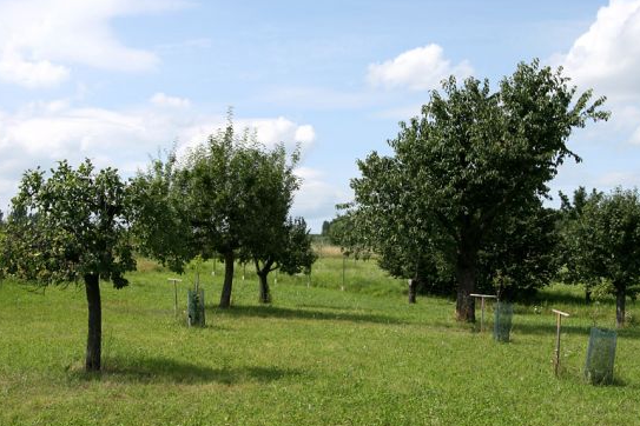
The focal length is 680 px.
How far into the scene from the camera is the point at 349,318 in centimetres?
3288

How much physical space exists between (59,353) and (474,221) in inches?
757

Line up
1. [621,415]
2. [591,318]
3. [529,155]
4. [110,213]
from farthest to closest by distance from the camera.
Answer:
[591,318] → [529,155] → [110,213] → [621,415]

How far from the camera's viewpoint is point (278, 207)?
114 ft

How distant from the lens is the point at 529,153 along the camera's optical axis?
95.6ft

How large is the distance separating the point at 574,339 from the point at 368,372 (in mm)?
12510

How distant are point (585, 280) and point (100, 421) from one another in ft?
107

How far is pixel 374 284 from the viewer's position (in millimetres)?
59543

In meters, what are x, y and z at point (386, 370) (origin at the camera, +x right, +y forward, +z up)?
(1.77, 18.26, -4.21)

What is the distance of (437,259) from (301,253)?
952cm

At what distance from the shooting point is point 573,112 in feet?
96.7

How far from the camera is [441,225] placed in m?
30.6

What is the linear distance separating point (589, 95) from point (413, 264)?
22.4 m

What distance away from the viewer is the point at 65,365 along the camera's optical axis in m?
17.7

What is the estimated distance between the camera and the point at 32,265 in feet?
51.9

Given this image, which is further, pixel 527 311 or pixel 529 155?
pixel 527 311

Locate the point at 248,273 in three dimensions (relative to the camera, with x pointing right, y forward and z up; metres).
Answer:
(-6.71, 63.75, -5.67)

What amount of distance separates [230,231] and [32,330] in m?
11.3

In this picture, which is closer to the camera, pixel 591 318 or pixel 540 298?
pixel 591 318

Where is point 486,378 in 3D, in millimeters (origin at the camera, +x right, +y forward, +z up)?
(4285, 17554, -4270)

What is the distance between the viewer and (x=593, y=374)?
17.3 metres

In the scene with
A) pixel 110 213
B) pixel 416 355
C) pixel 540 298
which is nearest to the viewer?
pixel 110 213

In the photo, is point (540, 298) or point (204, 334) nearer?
point (204, 334)
